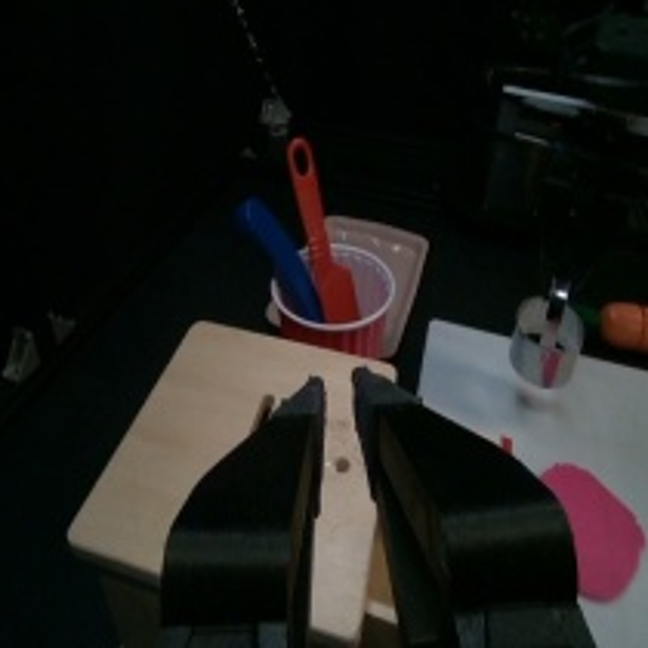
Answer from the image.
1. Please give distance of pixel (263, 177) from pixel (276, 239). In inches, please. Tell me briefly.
Measured in 3D, the distance from pixel (263, 177) to pixel (276, 239) is 16.7 inches.
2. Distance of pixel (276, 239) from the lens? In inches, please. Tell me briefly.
Seen from the camera, pixel (276, 239) lies at a depth of 13.7 inches.
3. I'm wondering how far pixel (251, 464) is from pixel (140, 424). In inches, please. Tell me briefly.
From pixel (140, 424) to pixel (251, 464) it is 7.6 inches.
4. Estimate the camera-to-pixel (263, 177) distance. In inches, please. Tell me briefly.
Measured from the camera, pixel (263, 177) is 29.5 inches away.
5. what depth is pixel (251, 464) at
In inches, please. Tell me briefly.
The estimated depth of pixel (251, 464) from the camera is 3.6 inches.
